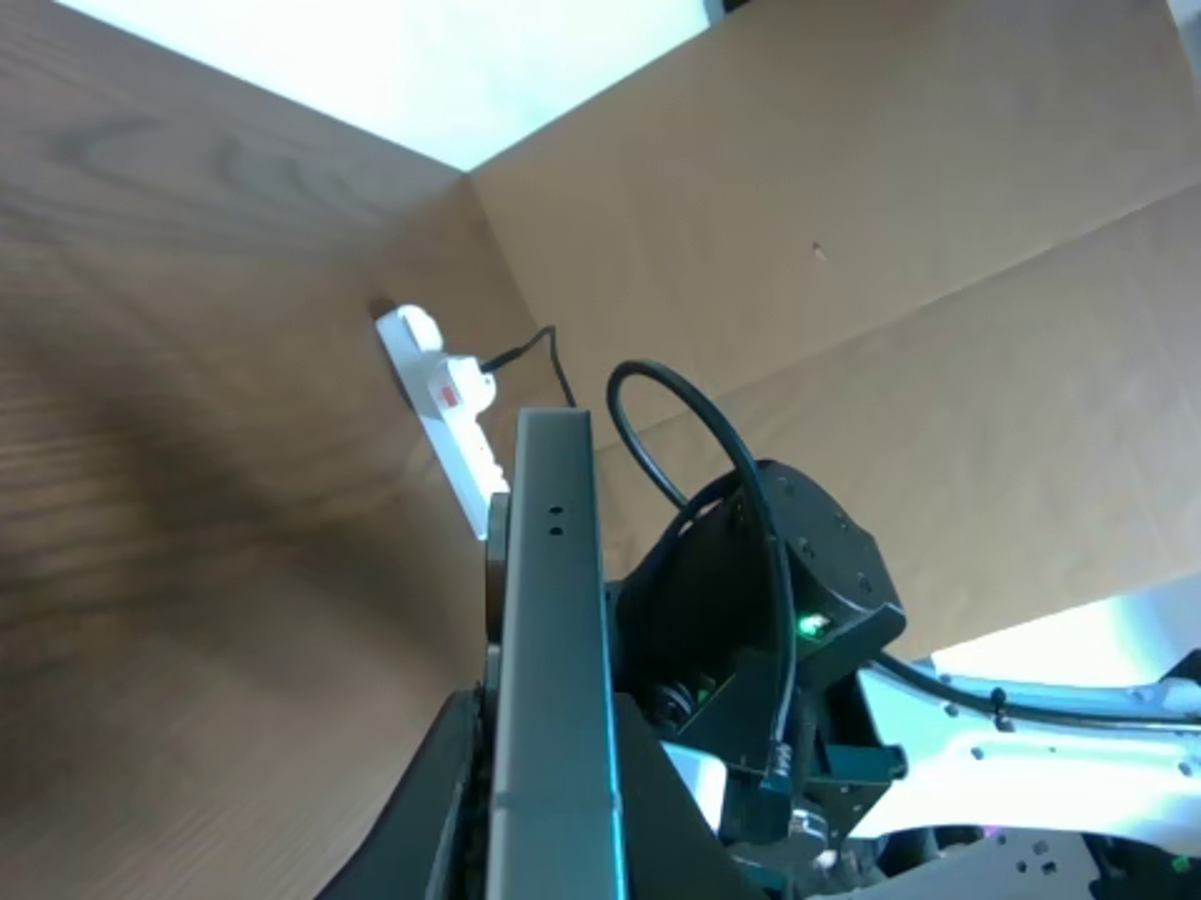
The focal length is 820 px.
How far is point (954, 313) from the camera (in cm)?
92.8
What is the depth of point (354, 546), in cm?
53.1
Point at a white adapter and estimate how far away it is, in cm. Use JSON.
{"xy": [446, 383], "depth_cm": 66.7}
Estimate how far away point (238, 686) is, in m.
0.397
